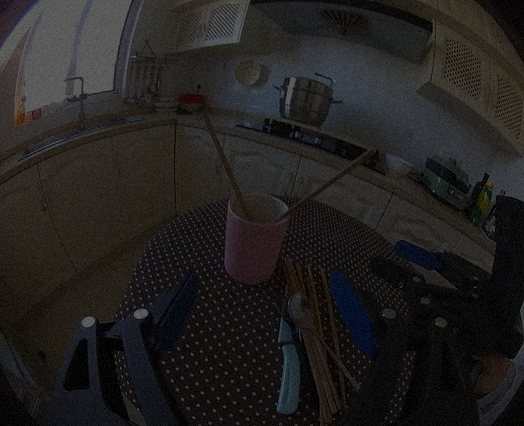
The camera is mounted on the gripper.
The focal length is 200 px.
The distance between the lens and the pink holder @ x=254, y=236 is 24.0 cm.
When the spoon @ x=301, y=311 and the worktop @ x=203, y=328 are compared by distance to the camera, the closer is the worktop.
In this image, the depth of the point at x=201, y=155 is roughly 107.5 cm.
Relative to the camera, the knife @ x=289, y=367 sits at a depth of 18.2 cm.
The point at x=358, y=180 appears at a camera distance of 73.9 cm.
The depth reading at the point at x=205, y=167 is 110.3 cm.
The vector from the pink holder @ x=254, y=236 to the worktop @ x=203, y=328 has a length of 12.9 cm.
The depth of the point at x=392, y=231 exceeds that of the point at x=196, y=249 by 42.5 cm.
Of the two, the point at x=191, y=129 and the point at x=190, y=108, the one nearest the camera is the point at x=191, y=129.
